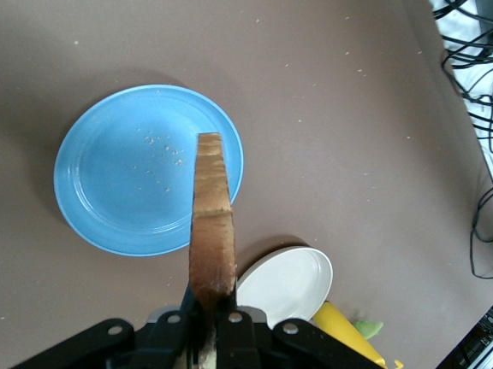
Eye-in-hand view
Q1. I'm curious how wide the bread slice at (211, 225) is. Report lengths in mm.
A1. about 17 mm

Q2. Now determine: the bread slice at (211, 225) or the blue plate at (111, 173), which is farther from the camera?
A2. the blue plate

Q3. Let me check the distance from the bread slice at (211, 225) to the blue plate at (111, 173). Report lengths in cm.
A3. about 24.1 cm

